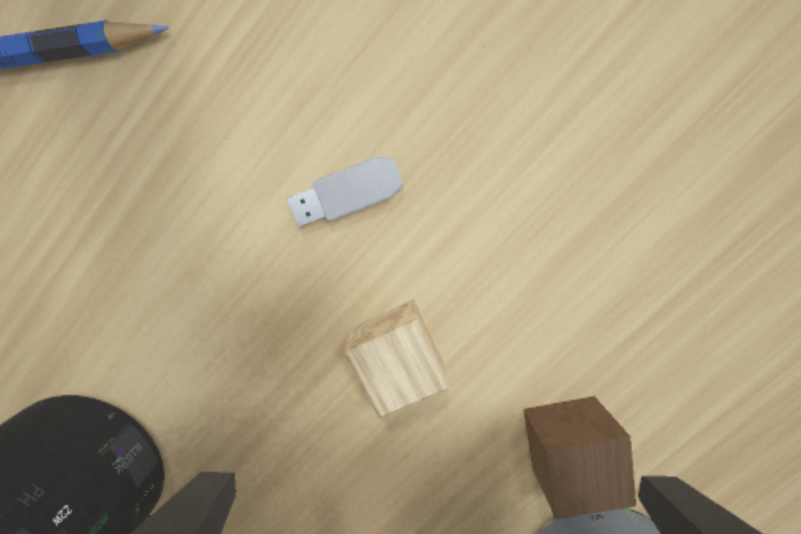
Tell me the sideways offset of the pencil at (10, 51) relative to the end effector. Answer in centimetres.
Left: 14.5 centimetres.
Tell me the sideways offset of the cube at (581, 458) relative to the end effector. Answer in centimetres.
Right: 6.3 centimetres.
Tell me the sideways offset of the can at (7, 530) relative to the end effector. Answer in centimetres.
Left: 12.8 centimetres.
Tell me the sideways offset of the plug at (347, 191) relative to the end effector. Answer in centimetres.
Left: 2.7 centimetres.
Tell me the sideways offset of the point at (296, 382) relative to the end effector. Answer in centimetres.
Left: 5.3 centimetres.
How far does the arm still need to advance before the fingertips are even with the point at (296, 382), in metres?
0.095 metres.
